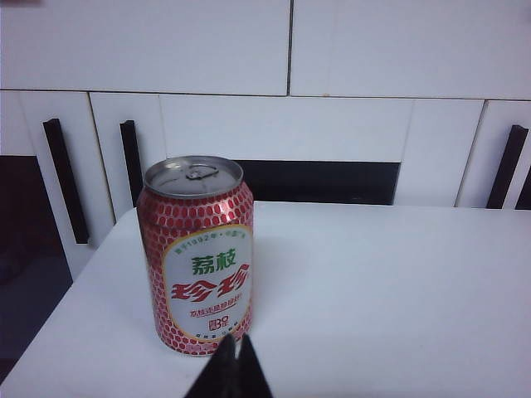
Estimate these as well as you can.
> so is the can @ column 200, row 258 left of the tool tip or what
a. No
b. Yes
b.
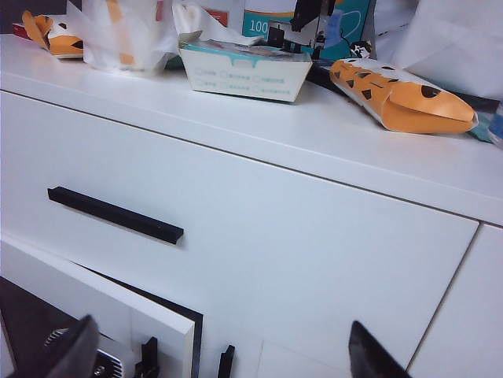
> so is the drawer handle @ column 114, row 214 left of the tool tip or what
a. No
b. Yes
b.
